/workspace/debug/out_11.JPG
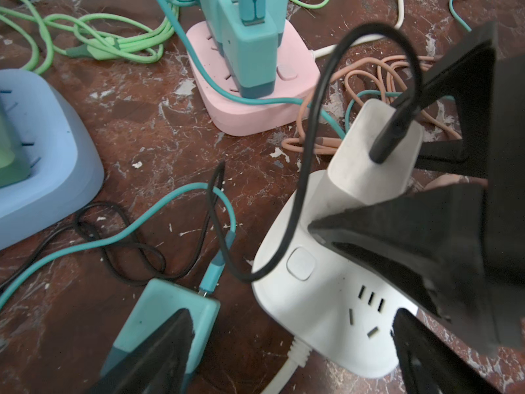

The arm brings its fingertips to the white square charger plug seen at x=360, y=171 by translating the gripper 2.9 cm to the right, 5.5 cm up and 2.4 cm forward.
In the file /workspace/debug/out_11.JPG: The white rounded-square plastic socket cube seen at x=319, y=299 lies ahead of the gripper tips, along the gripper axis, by 2.6 cm.
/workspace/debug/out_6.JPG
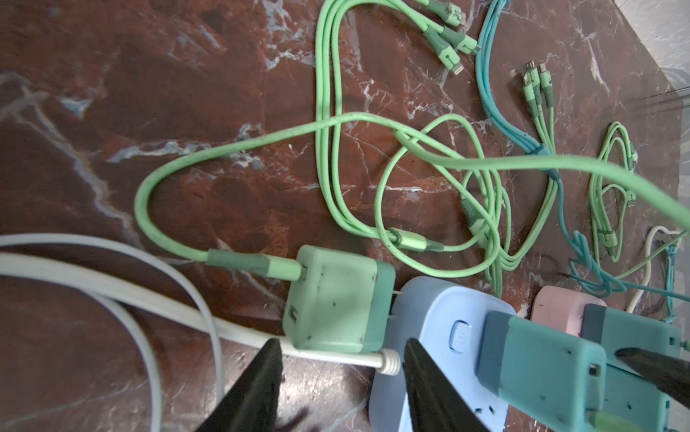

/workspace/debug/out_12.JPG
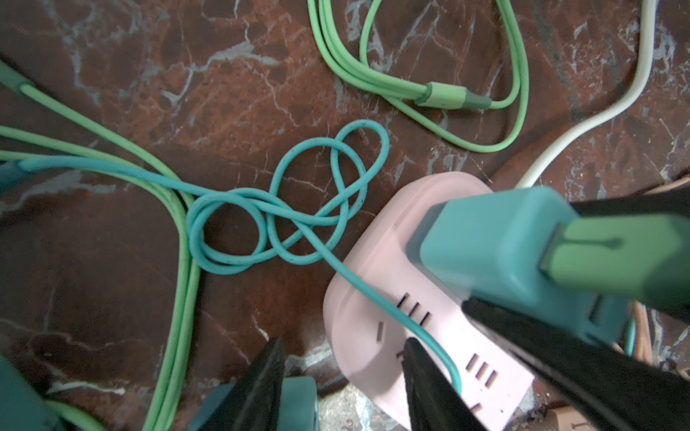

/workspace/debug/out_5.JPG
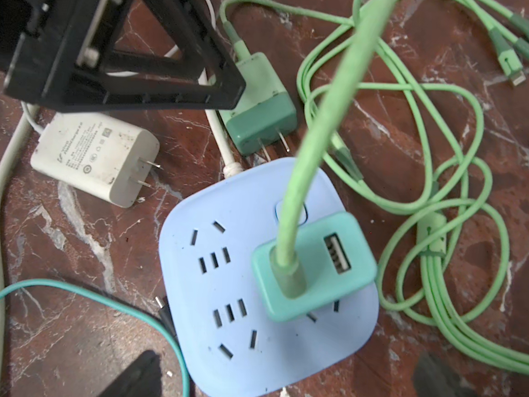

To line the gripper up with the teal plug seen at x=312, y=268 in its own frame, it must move 1.7 cm up.
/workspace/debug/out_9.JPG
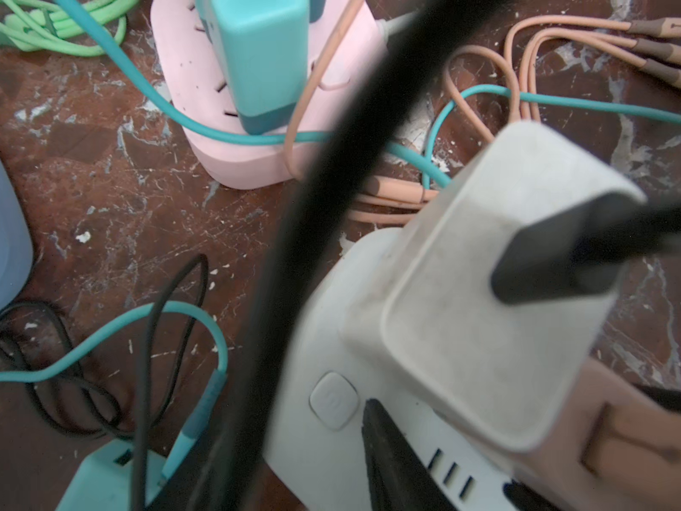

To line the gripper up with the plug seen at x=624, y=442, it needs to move 5.6 cm to the right.
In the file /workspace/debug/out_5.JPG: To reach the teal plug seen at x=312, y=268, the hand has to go right.
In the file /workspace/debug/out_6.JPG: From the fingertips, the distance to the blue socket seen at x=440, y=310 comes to 6.6 cm.
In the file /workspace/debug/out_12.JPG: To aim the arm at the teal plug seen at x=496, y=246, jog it 4.0 cm to the right and 5.2 cm up.
